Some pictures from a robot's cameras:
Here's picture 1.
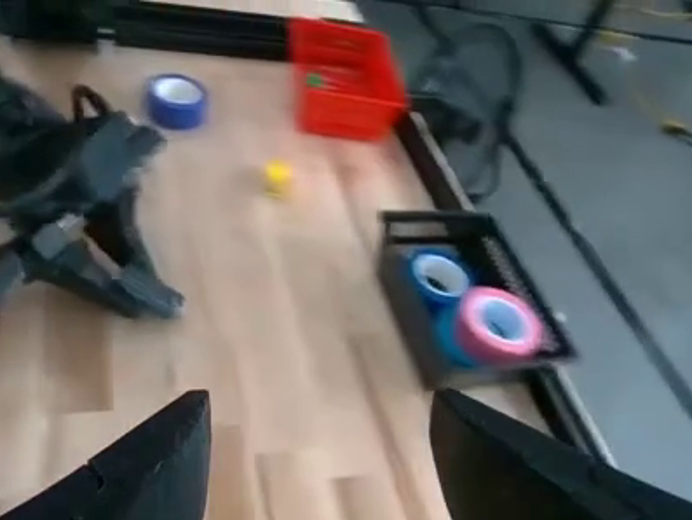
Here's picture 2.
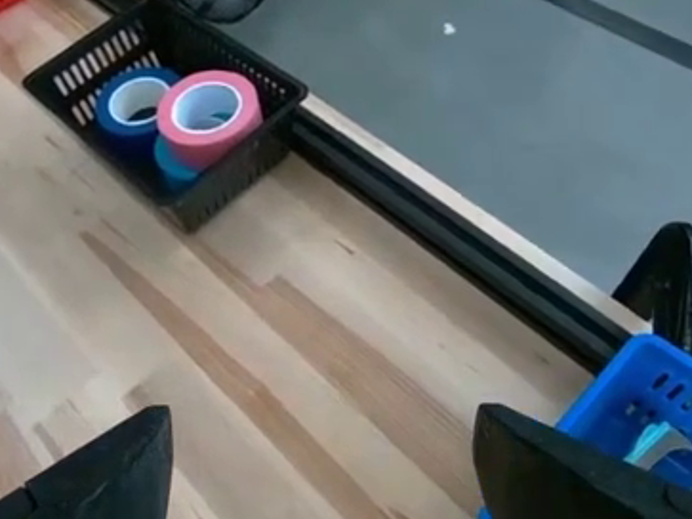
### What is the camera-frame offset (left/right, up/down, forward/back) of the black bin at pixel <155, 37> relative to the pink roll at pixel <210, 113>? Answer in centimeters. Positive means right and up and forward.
[-4.4, +7.0, +4.8]

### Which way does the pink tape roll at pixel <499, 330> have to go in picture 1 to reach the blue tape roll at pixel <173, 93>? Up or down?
up

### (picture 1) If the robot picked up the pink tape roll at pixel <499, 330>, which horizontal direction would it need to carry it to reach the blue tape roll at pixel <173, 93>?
left

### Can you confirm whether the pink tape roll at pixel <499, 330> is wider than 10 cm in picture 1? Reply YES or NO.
NO

